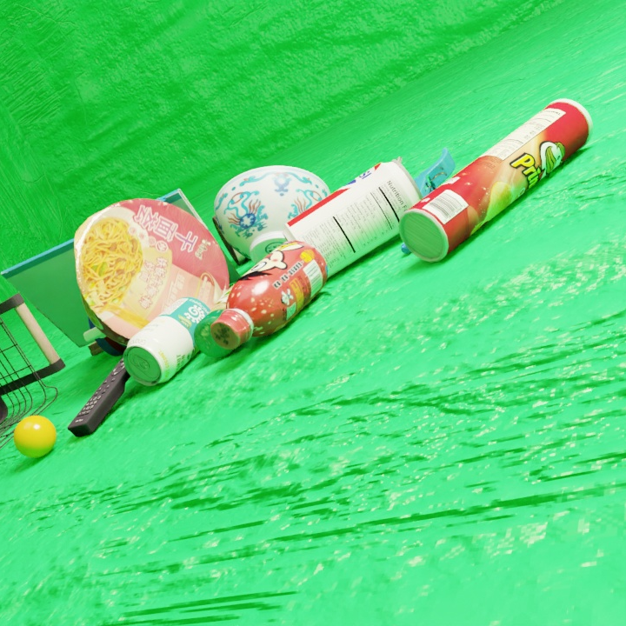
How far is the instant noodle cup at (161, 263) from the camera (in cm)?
91.9
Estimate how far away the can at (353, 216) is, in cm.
80.3
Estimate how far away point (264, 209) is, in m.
0.924
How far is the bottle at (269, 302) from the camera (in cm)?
73.3
